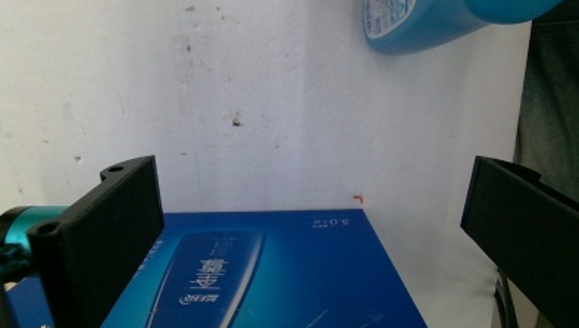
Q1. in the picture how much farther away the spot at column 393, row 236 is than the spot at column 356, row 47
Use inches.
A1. The spot at column 393, row 236 is 1.8 inches farther back.

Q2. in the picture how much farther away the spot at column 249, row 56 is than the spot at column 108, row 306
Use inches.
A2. The spot at column 249, row 56 is 8.0 inches farther back.

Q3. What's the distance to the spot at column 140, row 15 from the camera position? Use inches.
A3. I'd estimate 10.4 inches.

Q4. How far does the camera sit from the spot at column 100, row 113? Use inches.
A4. I'd say 11.2 inches.

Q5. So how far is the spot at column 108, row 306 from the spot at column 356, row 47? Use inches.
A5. Somewhere around 10.3 inches.

